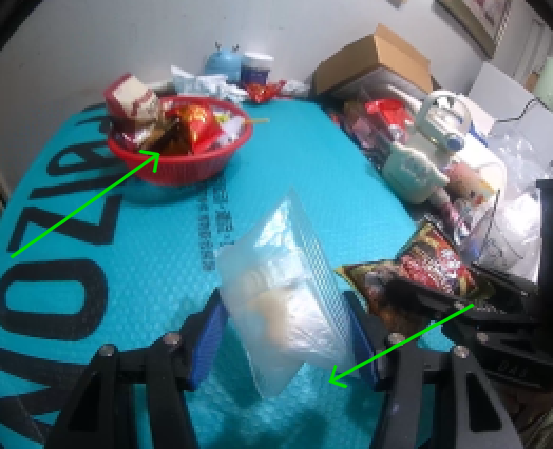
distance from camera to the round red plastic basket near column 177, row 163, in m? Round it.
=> 0.19 metres.
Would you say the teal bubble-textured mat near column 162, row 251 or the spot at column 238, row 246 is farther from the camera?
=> The teal bubble-textured mat near column 162, row 251.
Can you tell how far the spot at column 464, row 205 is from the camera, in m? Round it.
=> 0.35 metres.
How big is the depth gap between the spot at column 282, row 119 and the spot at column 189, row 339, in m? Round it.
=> 0.34 metres.
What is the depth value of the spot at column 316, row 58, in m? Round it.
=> 0.51 metres.
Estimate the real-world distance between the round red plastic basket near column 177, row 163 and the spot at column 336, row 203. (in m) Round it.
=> 0.19 metres.
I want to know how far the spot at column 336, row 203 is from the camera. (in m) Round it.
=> 0.29 metres.
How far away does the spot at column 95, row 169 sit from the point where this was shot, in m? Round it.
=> 0.24 metres.
